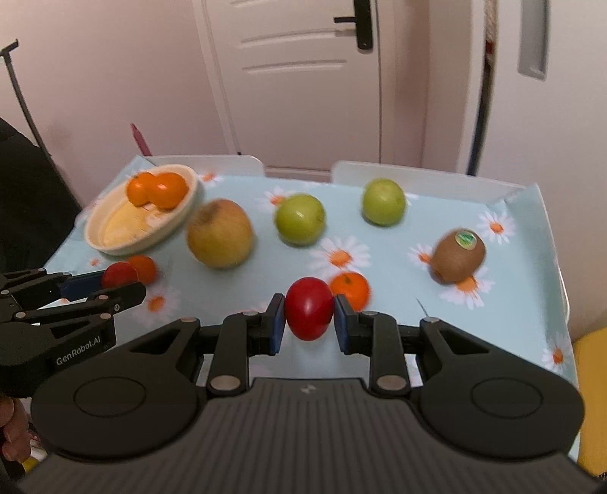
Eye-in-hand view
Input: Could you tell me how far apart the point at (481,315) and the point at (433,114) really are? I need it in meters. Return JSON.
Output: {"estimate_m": 0.725}
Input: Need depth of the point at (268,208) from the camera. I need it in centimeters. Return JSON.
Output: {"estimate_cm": 36.9}
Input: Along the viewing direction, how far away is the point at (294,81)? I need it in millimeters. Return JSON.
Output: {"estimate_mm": 1134}
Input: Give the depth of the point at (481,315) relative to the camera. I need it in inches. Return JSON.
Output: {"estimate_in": 8.7}
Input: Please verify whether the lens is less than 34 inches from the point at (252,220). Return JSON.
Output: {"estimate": true}
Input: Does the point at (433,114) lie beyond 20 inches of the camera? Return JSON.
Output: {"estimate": true}
